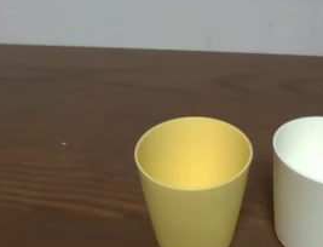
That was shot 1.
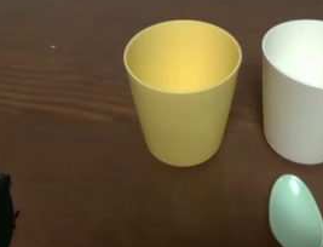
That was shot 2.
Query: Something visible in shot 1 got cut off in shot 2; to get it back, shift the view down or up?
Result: up
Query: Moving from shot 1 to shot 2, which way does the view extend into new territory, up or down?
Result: down
